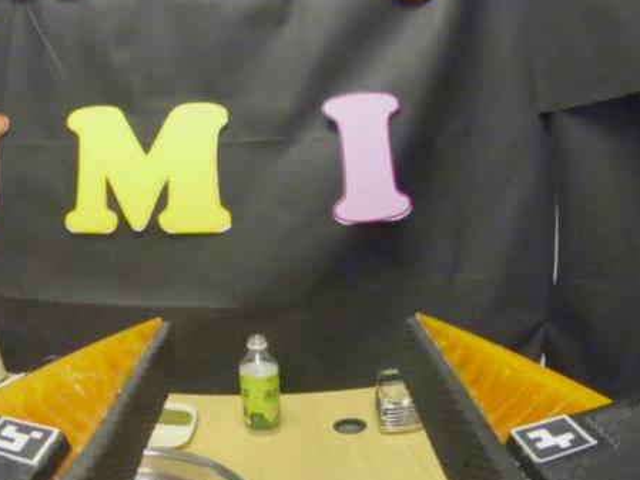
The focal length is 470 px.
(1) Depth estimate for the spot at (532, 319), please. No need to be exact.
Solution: approx. 102 cm
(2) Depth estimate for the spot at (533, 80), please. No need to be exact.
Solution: approx. 96 cm
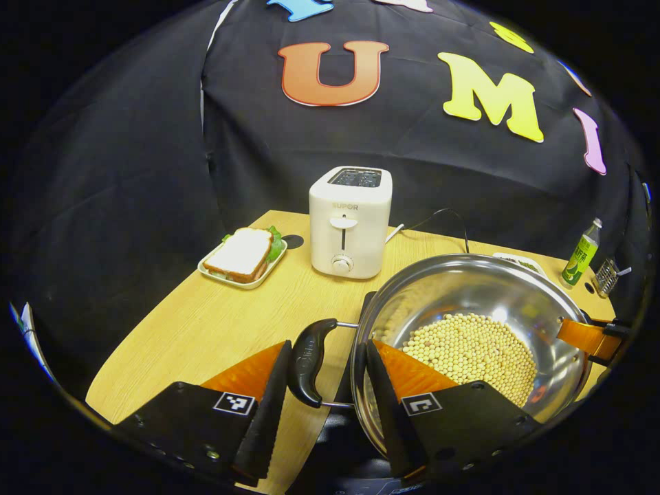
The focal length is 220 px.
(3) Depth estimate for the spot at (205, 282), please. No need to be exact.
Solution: approx. 32 cm
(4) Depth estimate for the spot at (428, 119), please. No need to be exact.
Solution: approx. 45 cm
